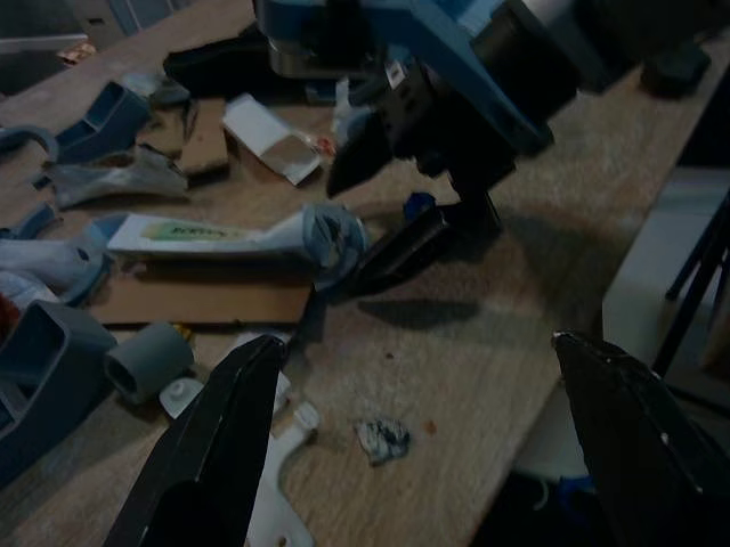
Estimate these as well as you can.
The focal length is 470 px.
the white tube seen at x=221, y=236 depth (from camera) - 25.8 centimetres
camera range to the spot at pixel x=70, y=472 - 21.2 centimetres
the spot at pixel x=7, y=109 depth - 51.9 centimetres
range to the spot at pixel x=5, y=215 - 36.3 centimetres
